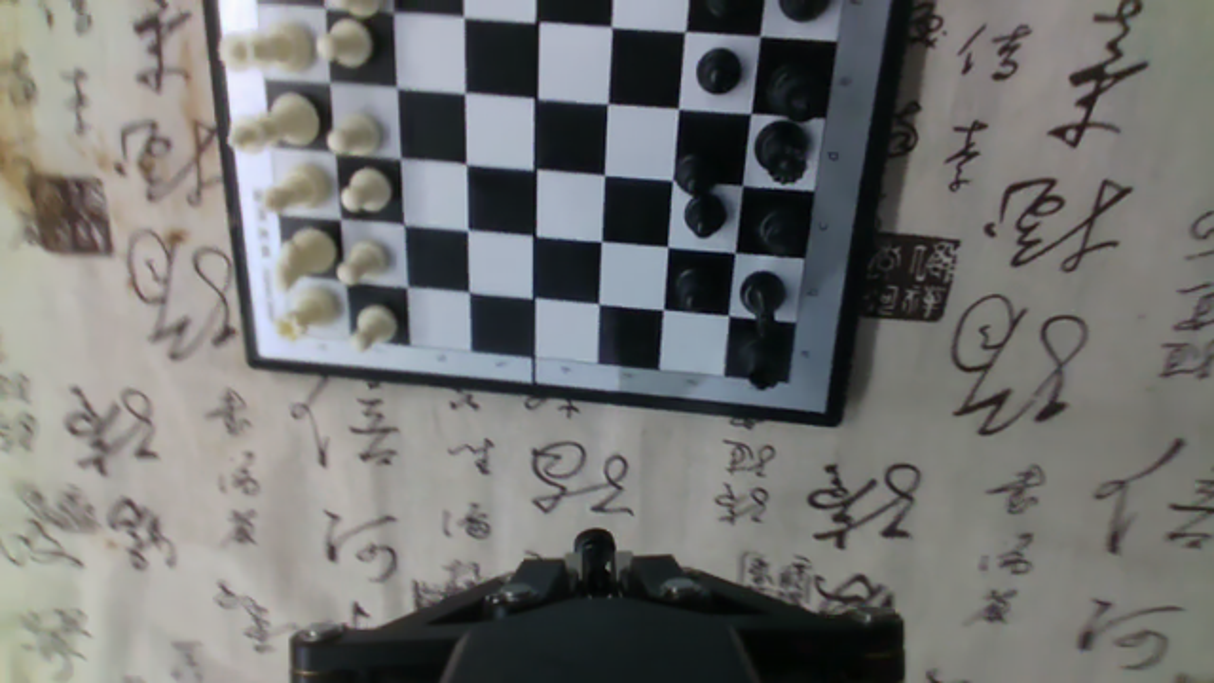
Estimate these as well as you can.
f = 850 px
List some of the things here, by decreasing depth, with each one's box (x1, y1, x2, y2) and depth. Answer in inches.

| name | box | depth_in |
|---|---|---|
| white chess piece | [351, 305, 398, 351] | 11.8 |
| white chess piece | [275, 286, 340, 342] | 11.8 |
| white chess piece | [336, 241, 389, 286] | 11.4 |
| white chess piece | [275, 228, 338, 290] | 11.4 |
| white chess piece | [262, 163, 332, 212] | 11.1 |
| black and white chessboard | [212, 0, 899, 423] | 11.1 |
| white chess piece | [341, 167, 393, 212] | 11.0 |
| black chess piece | [673, 268, 713, 313] | 10.8 |
| white chess piece | [326, 114, 381, 156] | 10.8 |
| white chess piece | [230, 93, 321, 154] | 10.7 |
| black chess piece | [685, 194, 728, 239] | 10.5 |
| white chess piece | [220, 23, 315, 72] | 10.5 |
| white chess piece | [317, 19, 374, 68] | 10.4 |
| black chess piece | [675, 154, 717, 195] | 10.3 |
| black chess piece | [759, 209, 810, 258] | 10.2 |
| black chess piece | [696, 47, 742, 95] | 10.0 |
| black chess piece | [766, 65, 829, 121] | 9.6 |
| black chess piece | [755, 121, 810, 184] | 9.4 |

